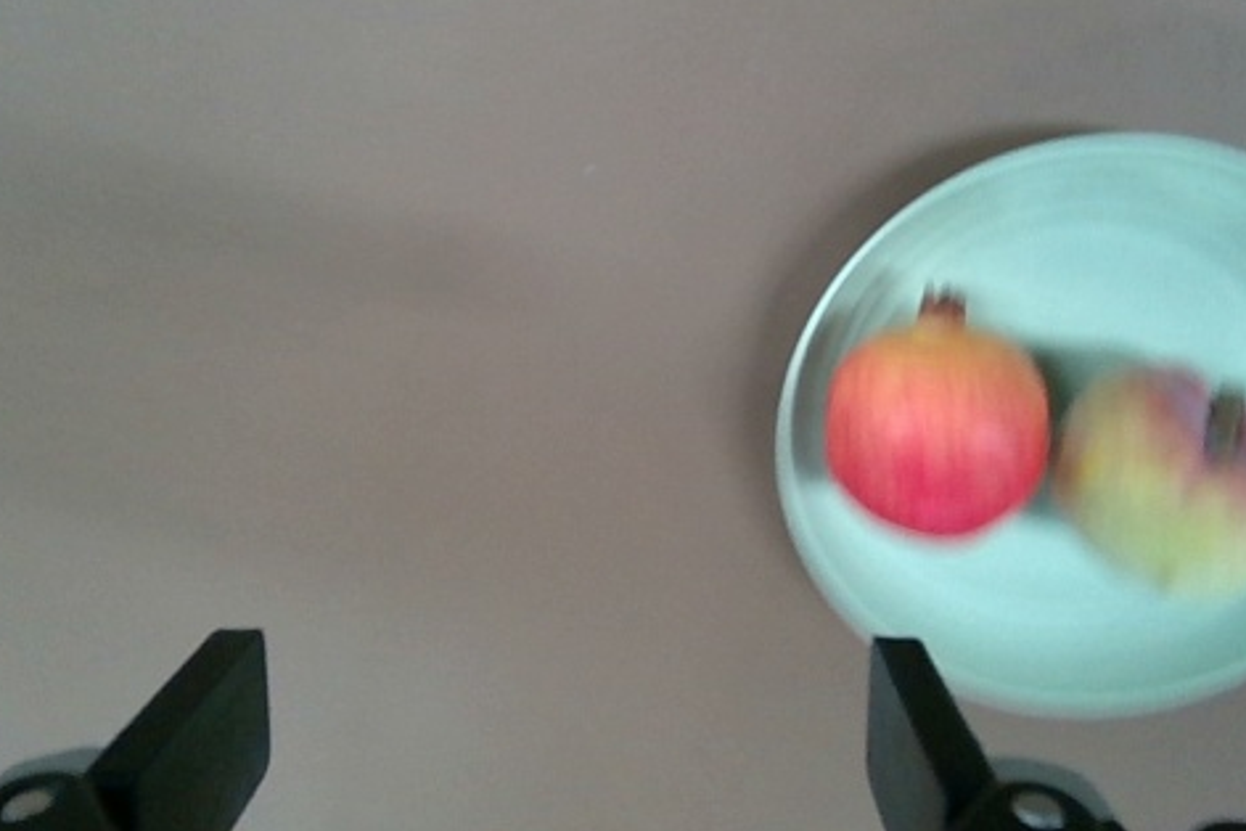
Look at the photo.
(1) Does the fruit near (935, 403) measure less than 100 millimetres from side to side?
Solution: yep
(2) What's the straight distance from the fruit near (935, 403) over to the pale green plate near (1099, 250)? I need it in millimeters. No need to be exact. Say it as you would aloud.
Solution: ninety-eight millimetres
